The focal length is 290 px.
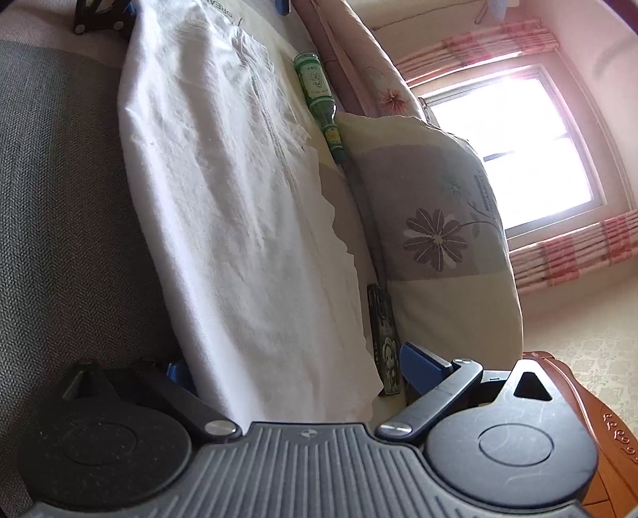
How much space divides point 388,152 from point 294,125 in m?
0.190

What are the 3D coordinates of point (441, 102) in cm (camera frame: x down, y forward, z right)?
(-153.6, 215.6, 119.1)

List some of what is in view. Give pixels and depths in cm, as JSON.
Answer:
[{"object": "green bottle", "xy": [319, 95], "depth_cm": 45.6}, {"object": "dark printed packet", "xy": [384, 351], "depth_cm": 39.3}, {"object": "flowered pillow", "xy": [434, 222], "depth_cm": 44.3}]

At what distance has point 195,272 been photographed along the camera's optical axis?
13.8 cm

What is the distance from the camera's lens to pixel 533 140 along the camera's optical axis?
6.157 feet

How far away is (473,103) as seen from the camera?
206.3 cm

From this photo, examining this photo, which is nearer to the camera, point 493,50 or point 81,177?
point 81,177

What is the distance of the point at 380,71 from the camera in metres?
0.669

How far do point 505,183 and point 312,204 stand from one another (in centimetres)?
253.6

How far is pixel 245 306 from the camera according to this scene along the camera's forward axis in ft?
0.560

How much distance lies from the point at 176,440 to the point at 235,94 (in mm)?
278

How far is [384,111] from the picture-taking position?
0.677 metres

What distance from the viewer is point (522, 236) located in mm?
1966

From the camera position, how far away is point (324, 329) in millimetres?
239

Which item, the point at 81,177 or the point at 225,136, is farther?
the point at 225,136

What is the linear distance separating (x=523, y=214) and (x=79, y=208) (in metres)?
2.767

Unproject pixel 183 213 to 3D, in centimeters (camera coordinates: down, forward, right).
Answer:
(-3.2, 14.8, -6.7)
